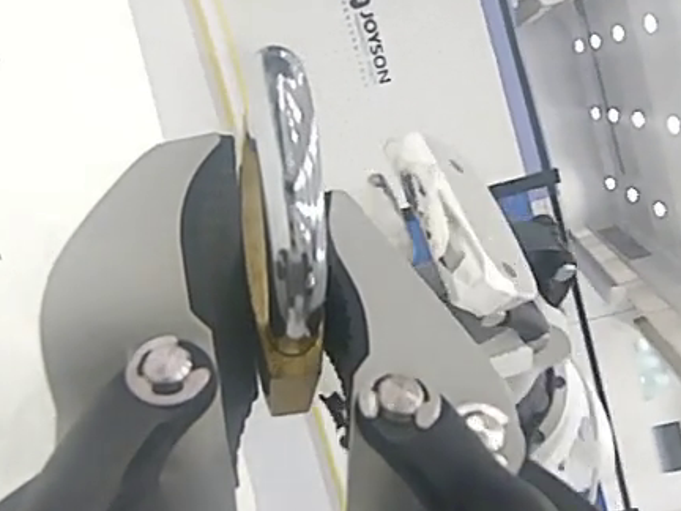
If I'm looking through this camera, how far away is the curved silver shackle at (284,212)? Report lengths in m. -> Its depth is about 0.106 metres.
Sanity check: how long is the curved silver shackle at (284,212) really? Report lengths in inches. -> 2.2 inches, roughly.
